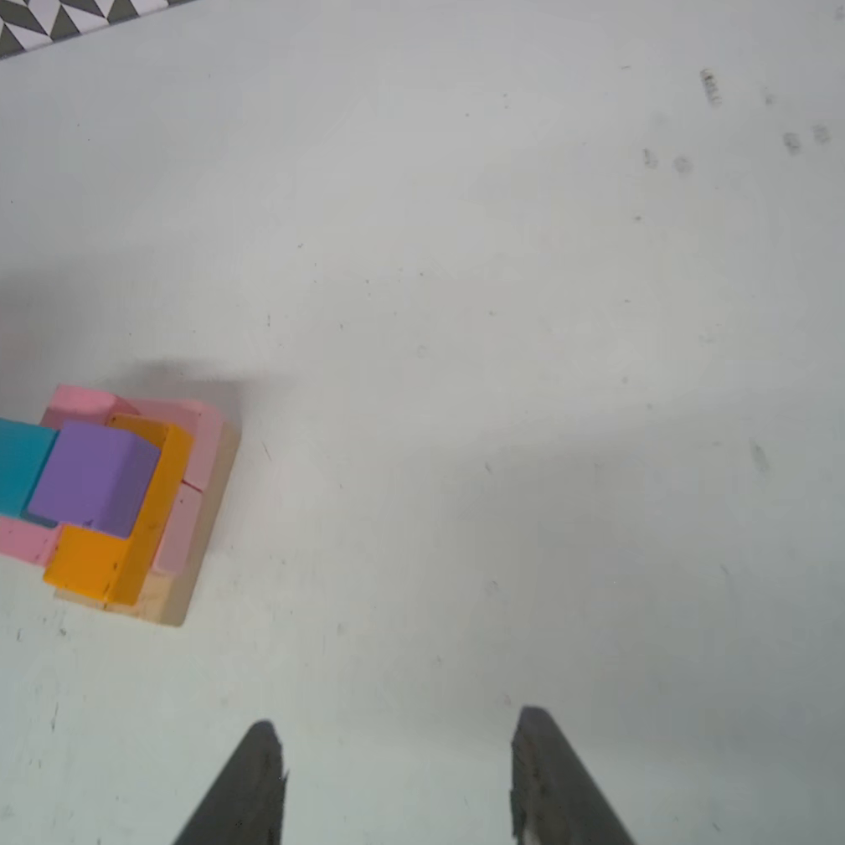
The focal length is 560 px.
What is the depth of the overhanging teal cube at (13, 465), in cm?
17.7
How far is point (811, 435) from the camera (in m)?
0.177
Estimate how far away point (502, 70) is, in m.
0.267
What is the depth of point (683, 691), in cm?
16.1
